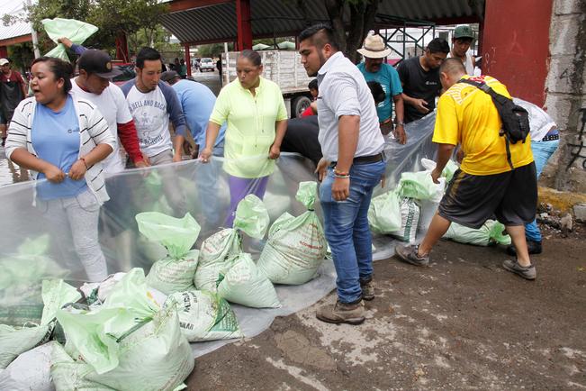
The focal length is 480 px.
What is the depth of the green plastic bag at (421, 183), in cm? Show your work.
Edge pixels: (397, 186), (440, 186)
True size ~ 36.2 cm
Apparent size = 440 - 397 = 43 px
Depth = focal length * true size / apparent size = 480 * 36.2 / 43 = 404.1 cm
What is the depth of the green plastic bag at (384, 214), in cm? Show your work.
Edge pixels: (386, 192), (385, 234)
True size ~ 34.7 cm
Apparent size = sqrt((386 - 385)**2 + (234 - 192)**2) = 42 px
Depth = focal length * true size / apparent size = 480 * 34.7 / 42 = 396.6 cm
